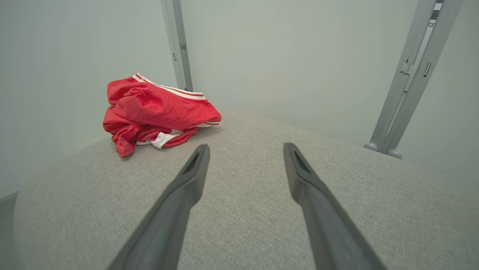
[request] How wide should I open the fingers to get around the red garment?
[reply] About 12.5 cm
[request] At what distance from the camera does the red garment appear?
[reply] About 33.3 cm
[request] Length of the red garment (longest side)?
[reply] About 19.5 cm
